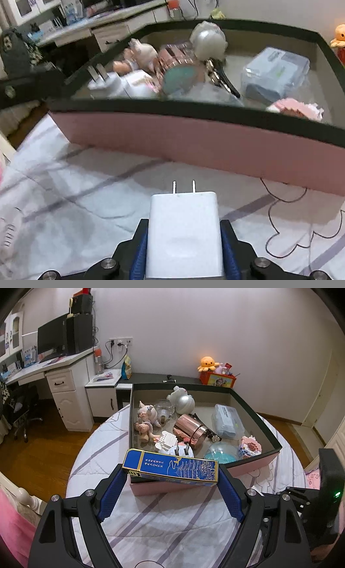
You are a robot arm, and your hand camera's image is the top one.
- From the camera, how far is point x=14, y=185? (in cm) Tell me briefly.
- It's about 18 centimeters away.
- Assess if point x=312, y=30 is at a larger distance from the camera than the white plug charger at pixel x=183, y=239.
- Yes
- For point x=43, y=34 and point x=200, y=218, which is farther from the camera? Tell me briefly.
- Point x=43, y=34 is the more distant one.
